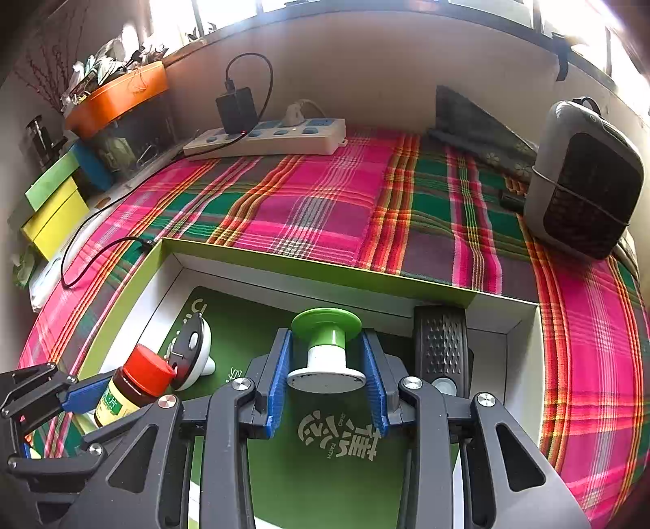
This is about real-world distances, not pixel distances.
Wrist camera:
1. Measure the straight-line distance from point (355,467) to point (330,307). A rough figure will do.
0.09 m
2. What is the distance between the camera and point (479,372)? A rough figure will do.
0.11 m
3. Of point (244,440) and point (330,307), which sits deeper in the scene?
point (330,307)
